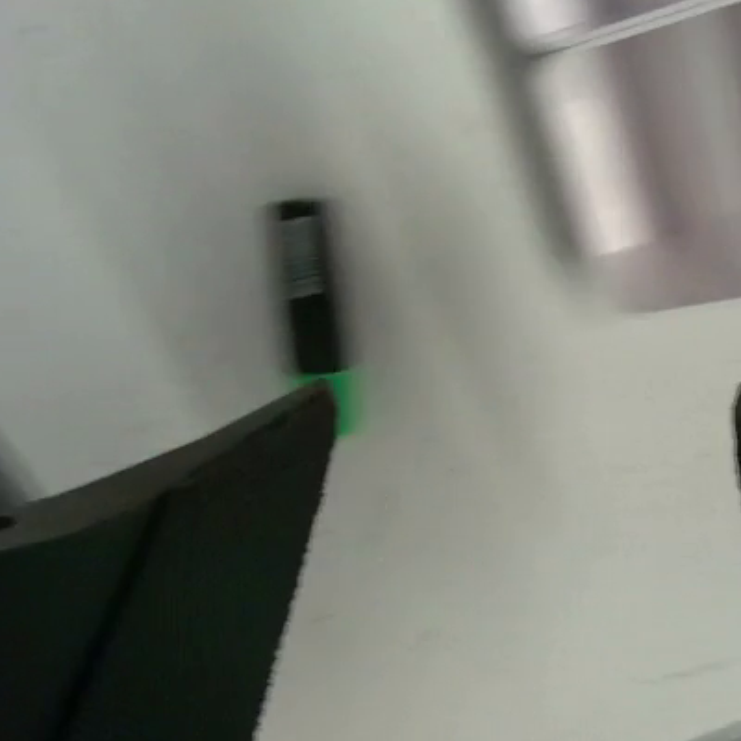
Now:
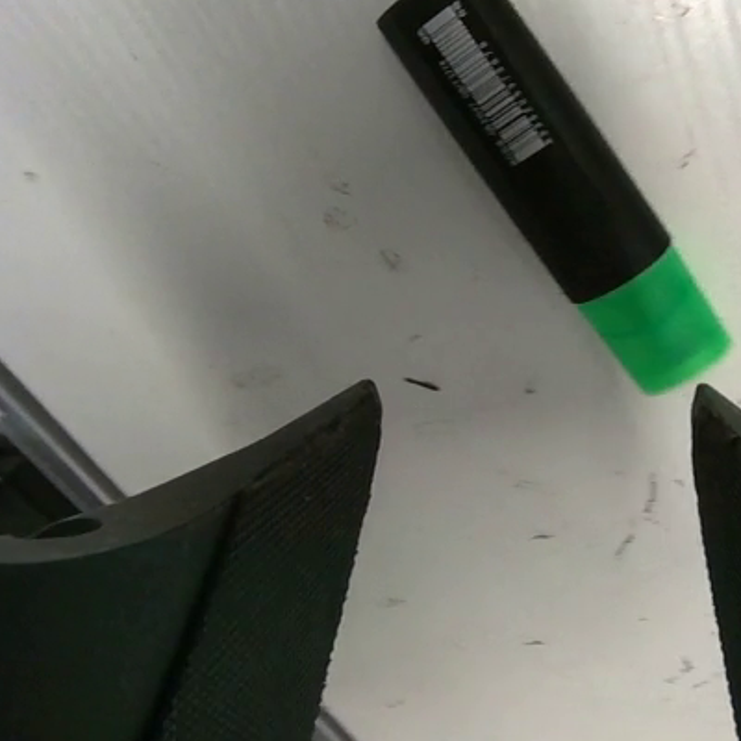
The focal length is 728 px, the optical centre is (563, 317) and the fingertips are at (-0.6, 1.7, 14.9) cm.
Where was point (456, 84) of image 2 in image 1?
[289, 251]
